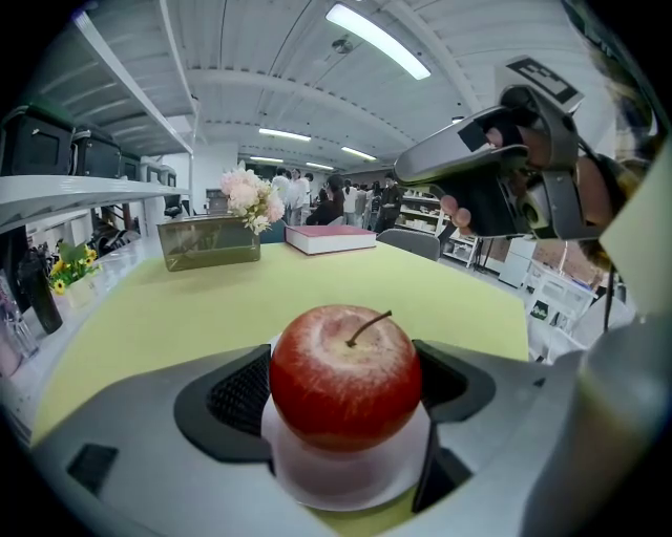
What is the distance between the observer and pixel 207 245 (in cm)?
25.8

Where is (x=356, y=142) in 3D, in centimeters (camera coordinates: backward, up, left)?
(-398.1, 372.7, -53.8)

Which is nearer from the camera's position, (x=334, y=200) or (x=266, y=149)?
(x=334, y=200)

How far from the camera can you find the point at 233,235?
0.28 metres

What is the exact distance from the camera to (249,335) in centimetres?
14.7

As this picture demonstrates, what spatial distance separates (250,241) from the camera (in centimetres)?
30.7

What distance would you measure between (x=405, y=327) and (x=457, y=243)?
4312 mm

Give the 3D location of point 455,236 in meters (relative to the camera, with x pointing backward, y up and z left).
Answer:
(-3.400, 0.775, -2.898)

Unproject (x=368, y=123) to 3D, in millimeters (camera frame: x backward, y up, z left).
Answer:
(-2585, 2986, -612)

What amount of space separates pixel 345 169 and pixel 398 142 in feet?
7.74

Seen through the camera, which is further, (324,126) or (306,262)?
(324,126)

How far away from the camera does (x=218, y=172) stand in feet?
12.59

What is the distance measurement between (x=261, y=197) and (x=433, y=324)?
361mm

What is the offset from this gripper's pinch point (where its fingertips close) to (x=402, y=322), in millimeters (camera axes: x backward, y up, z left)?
(-82, -18, -75)

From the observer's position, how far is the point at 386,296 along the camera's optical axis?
0.822 ft

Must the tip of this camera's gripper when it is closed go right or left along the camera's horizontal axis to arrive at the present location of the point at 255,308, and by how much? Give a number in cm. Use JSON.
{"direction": "left", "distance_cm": 11.4}

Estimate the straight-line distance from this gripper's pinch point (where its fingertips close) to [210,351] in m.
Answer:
0.13

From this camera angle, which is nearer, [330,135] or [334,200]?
[334,200]

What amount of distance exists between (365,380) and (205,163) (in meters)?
6.17

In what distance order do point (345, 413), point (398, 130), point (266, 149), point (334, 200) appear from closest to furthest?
point (345, 413) → point (334, 200) → point (398, 130) → point (266, 149)

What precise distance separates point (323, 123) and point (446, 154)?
4499 millimetres

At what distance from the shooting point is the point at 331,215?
4.915 ft

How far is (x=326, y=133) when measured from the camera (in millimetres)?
3612

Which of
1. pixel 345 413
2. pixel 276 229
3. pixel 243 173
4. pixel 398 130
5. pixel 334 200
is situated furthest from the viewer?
pixel 398 130

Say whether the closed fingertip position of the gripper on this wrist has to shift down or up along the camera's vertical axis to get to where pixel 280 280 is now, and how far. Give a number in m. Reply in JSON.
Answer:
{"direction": "up", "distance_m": 0.031}

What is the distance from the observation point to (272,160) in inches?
197.11

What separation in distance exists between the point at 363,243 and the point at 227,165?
19.304ft
